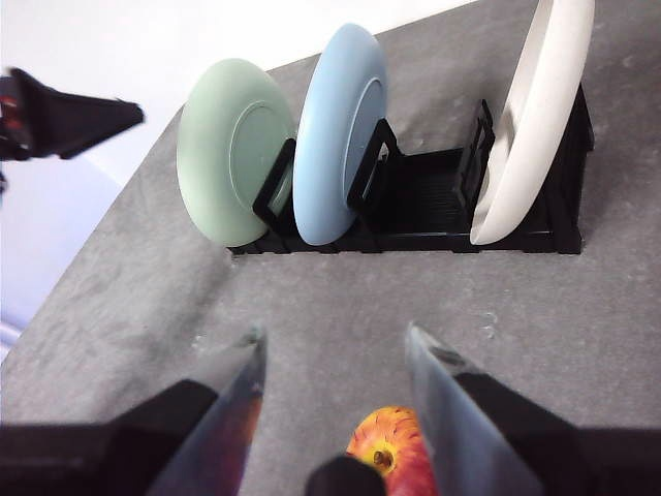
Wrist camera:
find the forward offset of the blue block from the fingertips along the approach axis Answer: not in view
